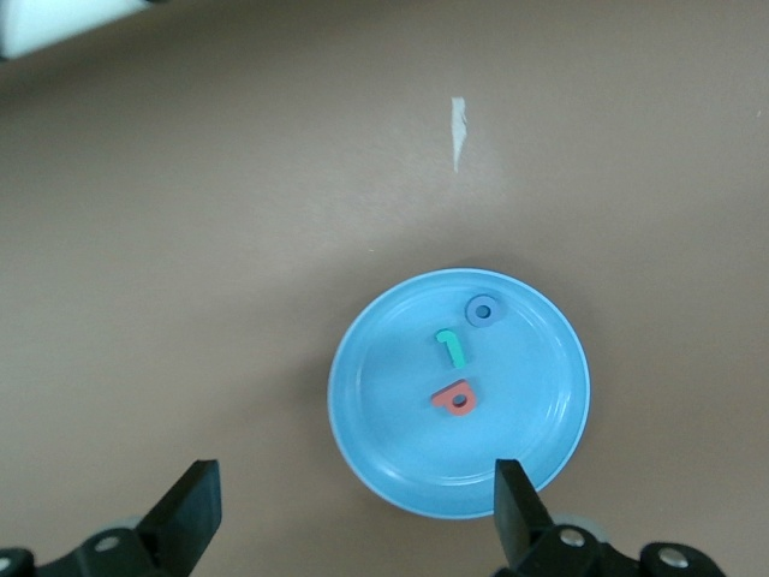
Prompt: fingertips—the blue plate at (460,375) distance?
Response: 0.213 metres

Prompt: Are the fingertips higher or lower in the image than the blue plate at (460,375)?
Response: lower

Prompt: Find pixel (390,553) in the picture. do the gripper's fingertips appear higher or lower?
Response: higher

